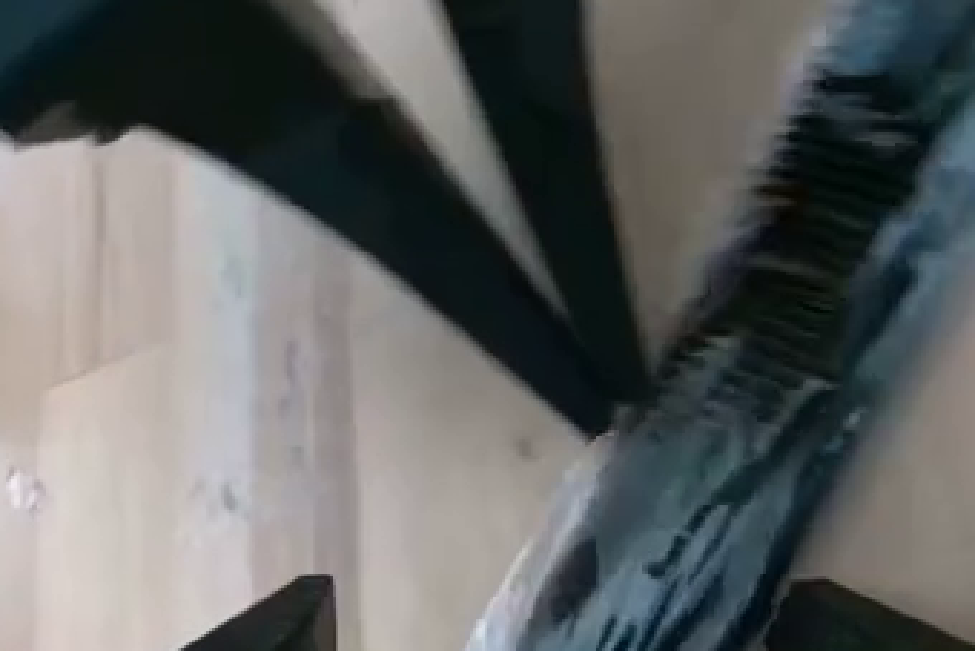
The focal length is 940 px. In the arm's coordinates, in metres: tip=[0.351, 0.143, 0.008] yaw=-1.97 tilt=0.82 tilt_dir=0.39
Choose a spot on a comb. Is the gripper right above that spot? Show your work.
Comb: pixel (747, 477)
Spot straight below the gripper: (565, 614)
Offset right in the image ≈ 0.023 m
Offset up in the image ≈ 0.014 m
Image right, in the arm's axes = (cos(yaw), sin(yaw)) = (cos(-1.97), sin(-1.97)) = (-0.389, -0.921)
Image up, in the arm's axes = (-sin(yaw), cos(yaw)) = (0.921, -0.389)
Move = offset right × image right + offset up × image up = 0.023 × (-0.389, -0.921) + 0.014 × (0.921, -0.389) = (0.004, -0.027) m
Goal = tip + move = (0.351, 0.143) + (0.004, -0.027) = (0.355, 0.116) m
Length of the move = √(0.004² + (-0.027)²) = 0.027 m
Lined up (within 0.02 m)? 0.027 ≥ 0.02, so no
